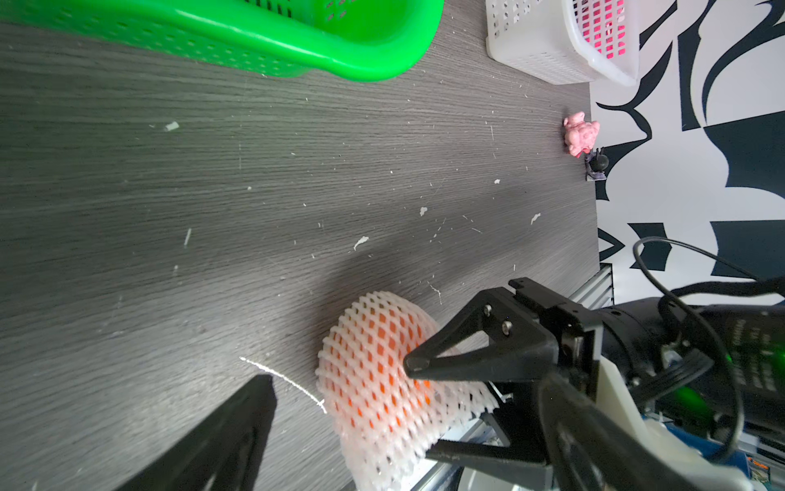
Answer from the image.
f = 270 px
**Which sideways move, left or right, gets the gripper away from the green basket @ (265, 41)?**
Right

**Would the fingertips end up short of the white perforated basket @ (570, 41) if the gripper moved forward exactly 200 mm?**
Yes

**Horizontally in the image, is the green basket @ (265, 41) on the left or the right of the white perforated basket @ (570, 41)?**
Left

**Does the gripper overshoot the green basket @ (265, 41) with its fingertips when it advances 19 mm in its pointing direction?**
No

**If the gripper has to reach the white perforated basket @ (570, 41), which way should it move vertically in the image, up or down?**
Up

